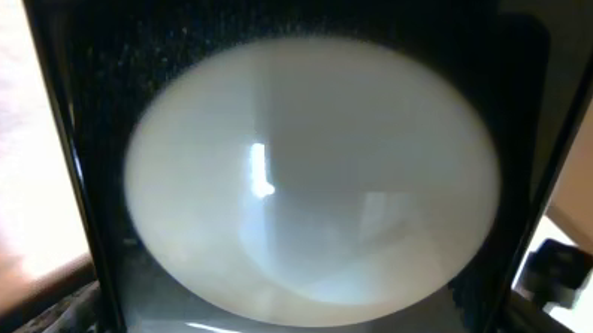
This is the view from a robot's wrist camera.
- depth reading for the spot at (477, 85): 67 millimetres
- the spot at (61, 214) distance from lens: 293 millimetres
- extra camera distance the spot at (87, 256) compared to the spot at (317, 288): 274 millimetres
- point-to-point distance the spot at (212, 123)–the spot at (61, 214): 259 millimetres
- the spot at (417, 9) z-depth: 62 millimetres
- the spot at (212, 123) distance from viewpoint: 71 millimetres
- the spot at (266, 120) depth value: 70 millimetres
